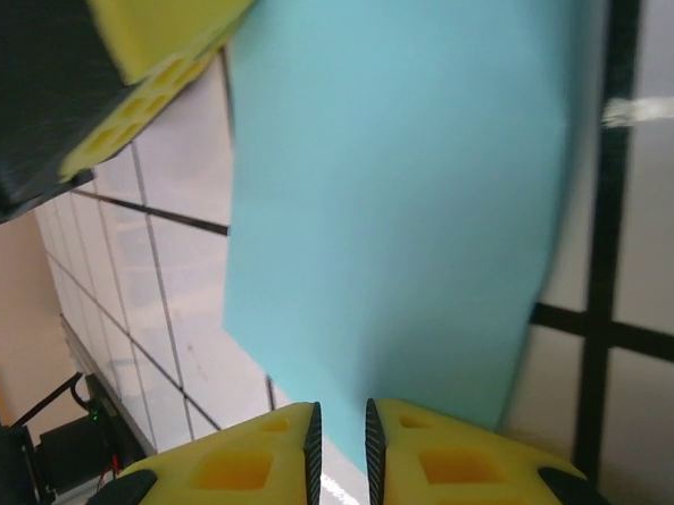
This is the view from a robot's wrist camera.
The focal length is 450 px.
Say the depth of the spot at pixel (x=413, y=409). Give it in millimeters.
83 mm
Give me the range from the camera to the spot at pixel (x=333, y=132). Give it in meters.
0.097 m
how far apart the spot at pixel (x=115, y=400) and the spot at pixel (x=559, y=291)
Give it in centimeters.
48.6 cm
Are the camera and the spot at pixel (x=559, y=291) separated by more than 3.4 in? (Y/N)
N
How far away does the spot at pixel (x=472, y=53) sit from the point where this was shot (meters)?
0.068 m
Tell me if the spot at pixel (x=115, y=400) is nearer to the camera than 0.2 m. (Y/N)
N
